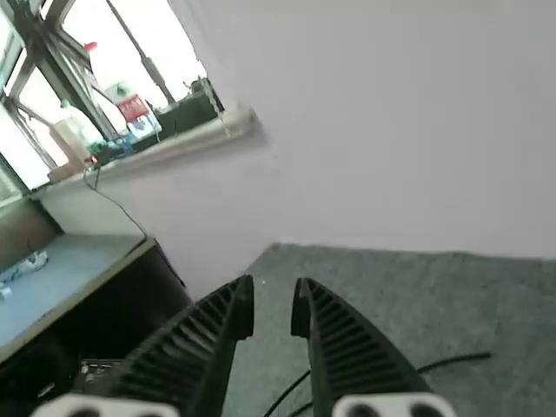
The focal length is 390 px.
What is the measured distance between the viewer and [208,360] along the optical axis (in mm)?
89

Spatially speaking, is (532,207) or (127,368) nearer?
(127,368)

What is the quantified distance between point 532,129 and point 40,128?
160.2 centimetres

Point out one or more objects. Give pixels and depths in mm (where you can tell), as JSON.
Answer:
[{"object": "window sill", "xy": [195, 136]}, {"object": "white wall", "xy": [390, 113], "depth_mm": 453}]

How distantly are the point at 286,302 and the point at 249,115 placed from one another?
28.3 centimetres

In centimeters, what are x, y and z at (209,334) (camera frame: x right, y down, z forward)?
(-1.9, 3.1, 9.8)

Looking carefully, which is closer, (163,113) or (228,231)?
(163,113)

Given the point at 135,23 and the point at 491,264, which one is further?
the point at 135,23

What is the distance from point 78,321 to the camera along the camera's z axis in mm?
1230

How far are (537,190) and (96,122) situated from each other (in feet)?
3.645

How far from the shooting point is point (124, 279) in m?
1.190

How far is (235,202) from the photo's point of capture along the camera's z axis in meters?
0.765

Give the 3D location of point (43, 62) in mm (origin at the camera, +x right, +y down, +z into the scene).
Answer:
(-686, -414, 1108)

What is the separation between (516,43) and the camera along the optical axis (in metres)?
0.339

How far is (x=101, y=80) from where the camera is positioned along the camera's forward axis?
2.548ft

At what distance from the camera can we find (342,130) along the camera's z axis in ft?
1.678

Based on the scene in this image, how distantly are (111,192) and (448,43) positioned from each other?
1.004 metres

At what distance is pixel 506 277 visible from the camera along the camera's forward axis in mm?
436
